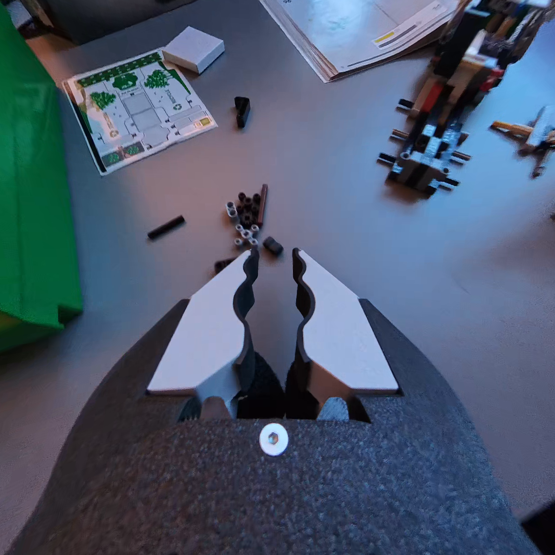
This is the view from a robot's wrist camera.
1. Does the sticker sheet located at 138,111 or point 512,224 sit farther from the camera?
the sticker sheet located at 138,111
2. Depth to the green box located at 30,180, please. Roughly is fine. Say it as you would aloud.
sixteen centimetres
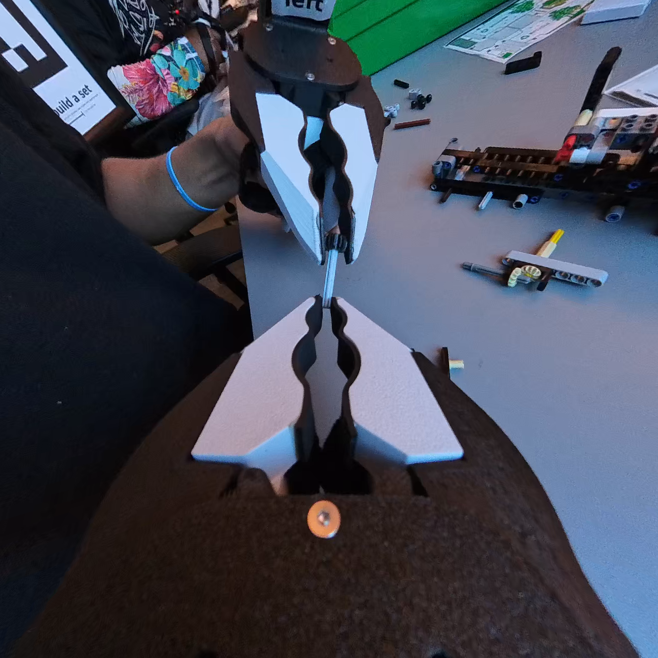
3. Does point 131,419 or point 249,236 sit farther from the camera?
point 249,236
4. Depth to the grey stick located at 329,276, please. Roughly is fine. Say it as you would aloud.
fourteen centimetres
